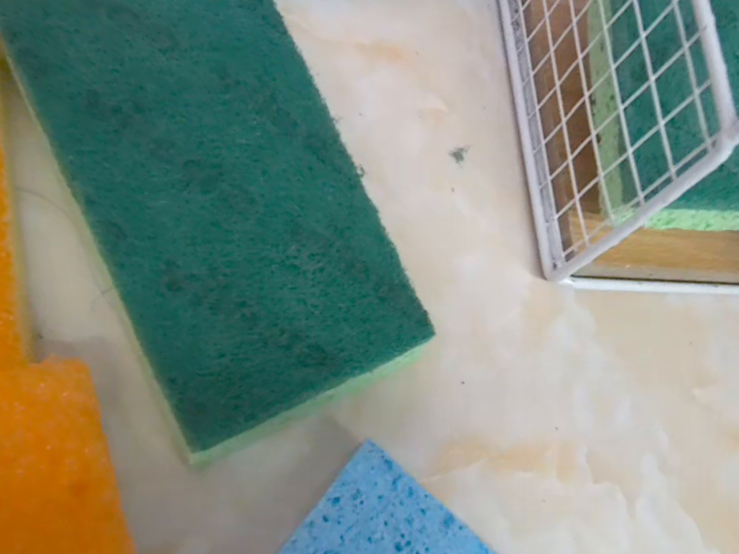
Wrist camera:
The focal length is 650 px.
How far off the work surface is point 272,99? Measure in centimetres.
Point 272,99 is 1.8 cm above the work surface.
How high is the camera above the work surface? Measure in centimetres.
The camera is 17.9 cm above the work surface.
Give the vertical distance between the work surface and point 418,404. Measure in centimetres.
Point 418,404 is 0.0 cm above the work surface.
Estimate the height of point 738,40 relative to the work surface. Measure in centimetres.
Measured up from the work surface, point 738,40 is at 6.1 cm.
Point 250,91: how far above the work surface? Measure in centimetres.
Relative to the work surface, the height of point 250,91 is 1.8 cm.
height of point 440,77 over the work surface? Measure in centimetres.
Relative to the work surface, the height of point 440,77 is 0.0 cm.
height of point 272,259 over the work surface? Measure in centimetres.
Measured up from the work surface, point 272,259 is at 1.8 cm.
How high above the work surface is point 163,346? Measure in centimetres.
Relative to the work surface, the height of point 163,346 is 1.9 cm.
